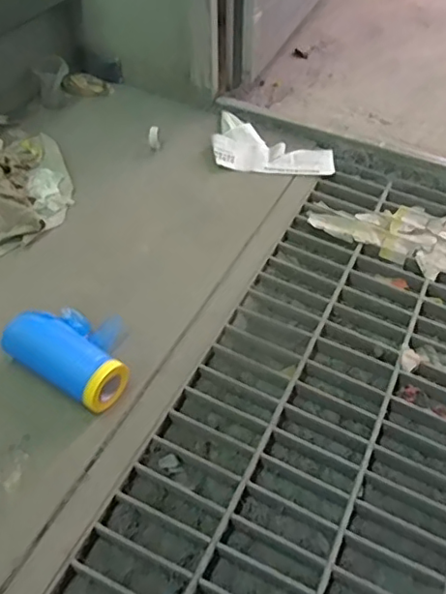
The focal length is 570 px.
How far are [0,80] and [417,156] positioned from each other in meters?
0.808

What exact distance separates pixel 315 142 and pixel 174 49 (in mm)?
341

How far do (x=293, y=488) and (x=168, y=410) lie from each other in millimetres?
185

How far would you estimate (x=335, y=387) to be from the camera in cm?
81.4

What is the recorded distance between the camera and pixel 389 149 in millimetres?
1062

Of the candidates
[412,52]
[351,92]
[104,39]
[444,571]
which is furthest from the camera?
[412,52]

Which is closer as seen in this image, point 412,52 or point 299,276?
point 299,276

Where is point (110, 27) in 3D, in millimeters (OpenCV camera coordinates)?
(-226, -549, 1137)

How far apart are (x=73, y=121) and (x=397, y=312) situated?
732mm

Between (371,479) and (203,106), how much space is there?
2.675 ft

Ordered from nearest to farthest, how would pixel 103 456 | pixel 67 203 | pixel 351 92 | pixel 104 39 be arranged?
pixel 103 456
pixel 67 203
pixel 104 39
pixel 351 92

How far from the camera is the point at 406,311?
888 millimetres

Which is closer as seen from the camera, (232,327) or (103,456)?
(103,456)

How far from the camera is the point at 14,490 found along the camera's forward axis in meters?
0.699

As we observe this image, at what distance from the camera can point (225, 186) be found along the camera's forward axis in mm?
1037

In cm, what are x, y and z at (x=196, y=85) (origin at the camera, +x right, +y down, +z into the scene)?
(-5.3, -44.4, 116.6)

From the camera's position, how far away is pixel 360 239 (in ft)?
3.152

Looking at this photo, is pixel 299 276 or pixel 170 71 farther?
pixel 170 71

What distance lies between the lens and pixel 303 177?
1.056 metres

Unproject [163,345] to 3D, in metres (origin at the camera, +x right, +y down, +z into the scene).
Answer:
(-0.081, 0.066, 0.826)

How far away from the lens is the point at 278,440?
2.496 feet

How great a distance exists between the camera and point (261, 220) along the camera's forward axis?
3.253ft

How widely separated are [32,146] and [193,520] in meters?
0.725
